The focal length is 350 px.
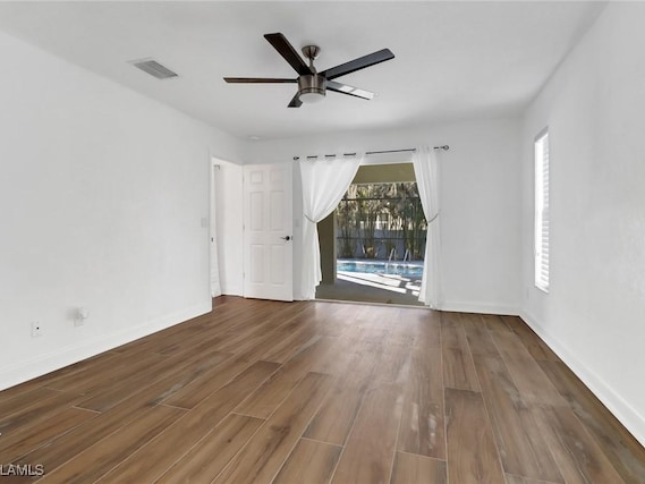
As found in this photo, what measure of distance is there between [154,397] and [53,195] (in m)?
1.80

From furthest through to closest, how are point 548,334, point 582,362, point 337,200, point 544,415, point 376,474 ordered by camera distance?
point 337,200, point 548,334, point 582,362, point 544,415, point 376,474

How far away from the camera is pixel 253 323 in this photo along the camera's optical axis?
162 inches

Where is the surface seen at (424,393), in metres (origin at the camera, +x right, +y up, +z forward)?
(0.69, -1.03, 2.33)

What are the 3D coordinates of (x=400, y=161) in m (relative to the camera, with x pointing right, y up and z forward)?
(1.11, 1.14, 4.89)

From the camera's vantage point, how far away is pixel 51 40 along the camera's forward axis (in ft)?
8.48

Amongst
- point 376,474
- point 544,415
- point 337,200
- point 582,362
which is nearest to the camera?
point 376,474

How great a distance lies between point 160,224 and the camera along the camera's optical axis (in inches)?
154

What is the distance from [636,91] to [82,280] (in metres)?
4.13

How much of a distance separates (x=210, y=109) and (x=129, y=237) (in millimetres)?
1720

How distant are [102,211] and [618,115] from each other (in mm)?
3989

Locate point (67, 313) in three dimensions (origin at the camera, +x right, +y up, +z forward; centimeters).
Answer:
(-212, -60, 291)

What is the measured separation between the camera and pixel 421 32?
2453mm

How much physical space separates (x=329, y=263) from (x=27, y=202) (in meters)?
5.72

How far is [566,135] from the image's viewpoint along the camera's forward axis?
2.82m

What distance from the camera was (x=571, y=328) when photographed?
107 inches

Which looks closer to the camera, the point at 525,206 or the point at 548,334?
the point at 548,334

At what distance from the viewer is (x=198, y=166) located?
448 centimetres

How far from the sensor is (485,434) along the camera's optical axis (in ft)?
6.10

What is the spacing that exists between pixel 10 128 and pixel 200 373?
7.33 feet

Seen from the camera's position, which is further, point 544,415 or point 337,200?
point 337,200

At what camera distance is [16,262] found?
8.37 ft
